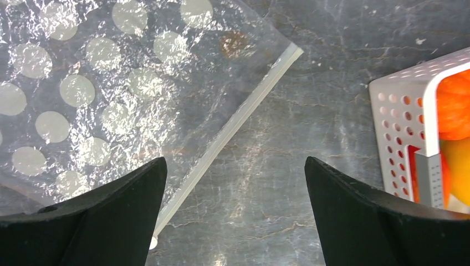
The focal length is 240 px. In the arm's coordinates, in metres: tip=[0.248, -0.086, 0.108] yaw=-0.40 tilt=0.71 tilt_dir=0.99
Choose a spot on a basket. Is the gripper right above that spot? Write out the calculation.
Basket: at (402, 91)
Going straight down, the gripper lands at: (221, 134)
Gap right in the image ≈ 0.152 m
Gap up in the image ≈ 0.043 m
Image right, in the arm's axes = (cos(yaw), sin(yaw)) = (cos(-0.40), sin(-0.40)) = (0.921, -0.389)
Image up, in the arm's axes = (-sin(yaw), cos(yaw)) = (0.389, 0.921)
Move = gap right × image right + gap up × image up = 0.152 × (0.921, -0.389) + 0.043 × (0.389, 0.921) = (0.157, -0.020) m
Goal = tip + move = (0.248, -0.086) + (0.157, -0.020) = (0.405, -0.106) m
Length of the move = √(0.157² + (-0.020)²) = 0.158 m
Lined up (within 0.02 m)? 0.158 ≥ 0.02, so no
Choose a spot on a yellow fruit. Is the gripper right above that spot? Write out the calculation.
Yellow fruit: at (454, 148)
Going straight down, the gripper lands at: (221, 134)
Gap right in the image ≈ 0.237 m
Gap up in the image ≈ -0.015 m
Image right, in the arm's axes = (cos(yaw), sin(yaw)) = (cos(-0.40), sin(-0.40)) = (0.921, -0.389)
Image up, in the arm's axes = (-sin(yaw), cos(yaw)) = (0.389, 0.921)
Move = gap right × image right + gap up × image up = 0.237 × (0.921, -0.389) + (-0.015) × (0.389, 0.921) = (0.212, -0.106) m
Goal = tip + move = (0.248, -0.086) + (0.212, -0.106) = (0.460, -0.192) m
Length of the move = √(0.212² + (-0.106)²) = 0.237 m
Lined up (within 0.02 m)? 0.237 ≥ 0.02, so no
